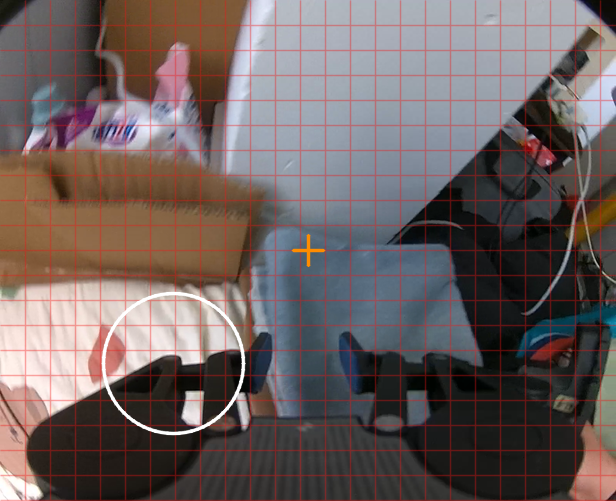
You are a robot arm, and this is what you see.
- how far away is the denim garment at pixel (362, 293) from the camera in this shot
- 10.9 inches
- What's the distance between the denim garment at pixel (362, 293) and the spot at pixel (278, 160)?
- 5.9 inches
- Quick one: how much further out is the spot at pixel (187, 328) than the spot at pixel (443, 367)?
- 10.3 inches
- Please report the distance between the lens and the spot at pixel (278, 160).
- 9.3 inches
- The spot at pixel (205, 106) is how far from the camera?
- 16.5 inches
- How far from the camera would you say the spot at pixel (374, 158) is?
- 9.9 inches
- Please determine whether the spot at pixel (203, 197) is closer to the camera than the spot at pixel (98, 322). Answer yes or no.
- yes
